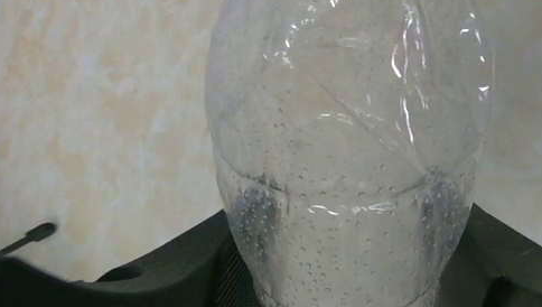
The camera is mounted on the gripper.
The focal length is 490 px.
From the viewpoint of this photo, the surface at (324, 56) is 7.3 cm away.
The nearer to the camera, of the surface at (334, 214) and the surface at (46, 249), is the surface at (334, 214).
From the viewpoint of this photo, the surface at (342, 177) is 7.6 cm away.
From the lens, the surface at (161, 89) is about 38.8 cm away.
